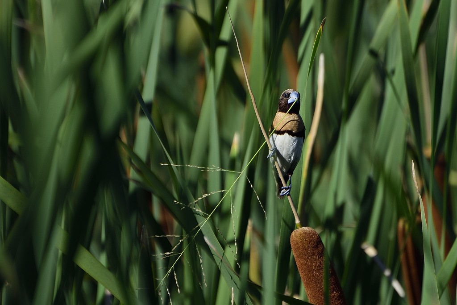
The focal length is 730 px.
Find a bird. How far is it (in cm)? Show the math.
Position in the image: (286, 139)
Endpoints: (282, 197), (289, 89)
Apparent size = √((289 − 282)² + (197 − 89)²) = 108 px
Physical size ≈ 10.0 cm
Depth = focal length × physical size ÷ apparent size = 730 × 10.0 ÷ 108 = 67.6 cm
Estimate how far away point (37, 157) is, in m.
0.42
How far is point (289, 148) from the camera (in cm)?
65.8
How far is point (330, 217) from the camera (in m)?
0.67
